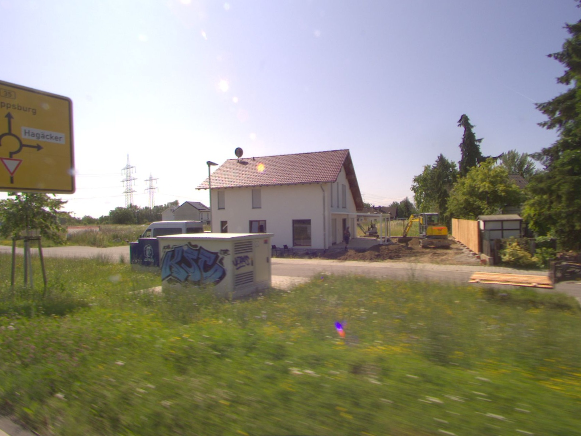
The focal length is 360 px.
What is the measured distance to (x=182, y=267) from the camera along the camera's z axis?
38.9ft

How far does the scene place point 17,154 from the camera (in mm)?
8484

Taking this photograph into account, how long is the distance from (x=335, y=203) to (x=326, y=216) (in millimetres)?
2856

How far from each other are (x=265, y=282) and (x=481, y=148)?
3807 cm

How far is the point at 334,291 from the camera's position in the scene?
10.5m

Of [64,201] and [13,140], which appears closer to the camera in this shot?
[13,140]

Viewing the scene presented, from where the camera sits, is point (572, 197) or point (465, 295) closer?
point (465, 295)

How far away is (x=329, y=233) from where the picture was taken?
27815 mm

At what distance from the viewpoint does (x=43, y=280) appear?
11767 millimetres

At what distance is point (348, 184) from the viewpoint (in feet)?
116

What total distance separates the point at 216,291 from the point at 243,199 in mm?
21233

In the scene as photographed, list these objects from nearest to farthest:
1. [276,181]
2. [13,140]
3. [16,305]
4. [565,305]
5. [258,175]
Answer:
[16,305], [13,140], [565,305], [276,181], [258,175]

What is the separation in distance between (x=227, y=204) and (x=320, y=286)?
2059 cm

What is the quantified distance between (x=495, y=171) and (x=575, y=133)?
8.79 m

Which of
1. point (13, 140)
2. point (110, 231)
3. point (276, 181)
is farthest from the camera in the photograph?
point (110, 231)

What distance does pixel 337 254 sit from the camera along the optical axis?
25437mm

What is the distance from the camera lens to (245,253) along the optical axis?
1139 cm

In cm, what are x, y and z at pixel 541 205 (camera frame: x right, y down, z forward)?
(1285, -60, 1812)

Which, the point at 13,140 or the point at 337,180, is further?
the point at 337,180

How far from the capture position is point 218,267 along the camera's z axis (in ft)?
36.1

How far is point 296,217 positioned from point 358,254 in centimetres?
792

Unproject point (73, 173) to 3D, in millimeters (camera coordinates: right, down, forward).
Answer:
(-5737, -1125, 9542)

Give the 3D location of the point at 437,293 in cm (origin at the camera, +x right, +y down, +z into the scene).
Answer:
(394, 194, 950)
